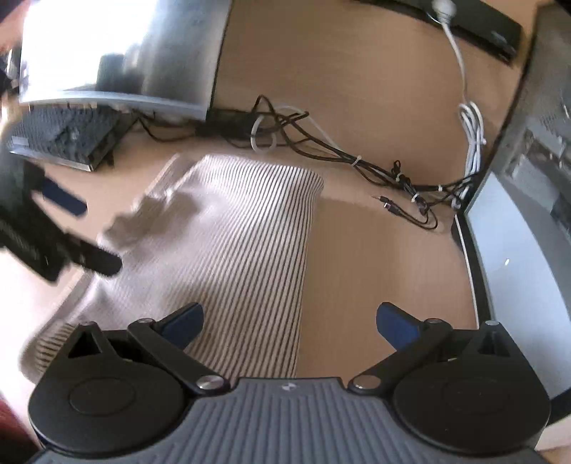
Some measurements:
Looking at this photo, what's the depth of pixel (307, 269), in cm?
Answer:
It's about 27.7 cm away.
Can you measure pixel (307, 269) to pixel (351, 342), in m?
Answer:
Estimated: 0.090 m.
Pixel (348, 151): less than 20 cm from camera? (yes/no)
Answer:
No
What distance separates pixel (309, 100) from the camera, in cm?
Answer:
The camera is 43.0 cm from pixel (309, 100).
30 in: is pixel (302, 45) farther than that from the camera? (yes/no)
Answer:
No
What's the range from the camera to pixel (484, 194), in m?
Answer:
About 0.314 m.
